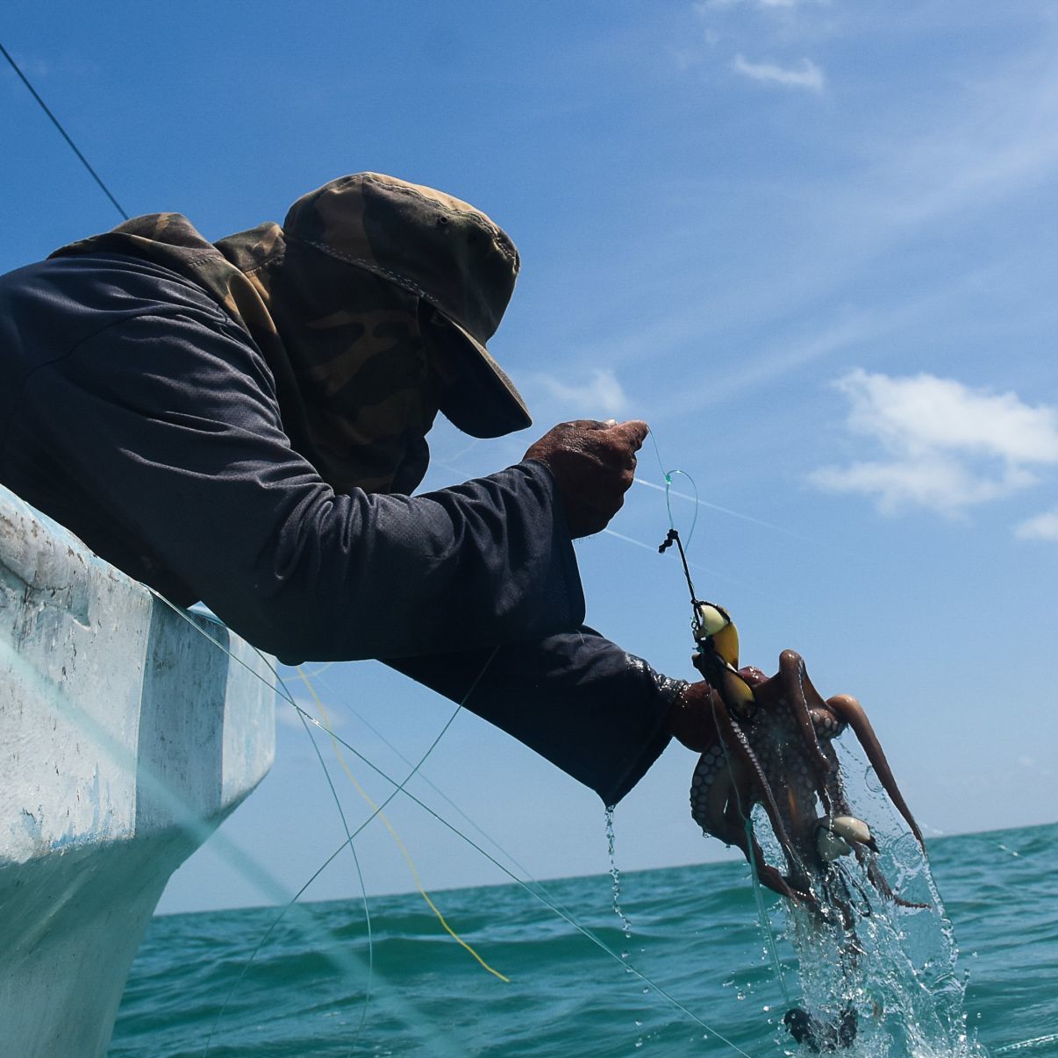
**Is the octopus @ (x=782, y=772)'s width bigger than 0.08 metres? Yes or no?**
yes

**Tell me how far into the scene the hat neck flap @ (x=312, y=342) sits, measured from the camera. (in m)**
About 1.270 metres.

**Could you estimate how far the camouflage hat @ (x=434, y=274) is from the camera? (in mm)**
I'd say 1284 millimetres.

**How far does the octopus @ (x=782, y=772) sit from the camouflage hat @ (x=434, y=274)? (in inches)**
22.8 inches

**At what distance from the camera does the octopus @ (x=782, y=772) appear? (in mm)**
Looks like 1373 millimetres.

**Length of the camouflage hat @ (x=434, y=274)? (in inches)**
10.9 inches.

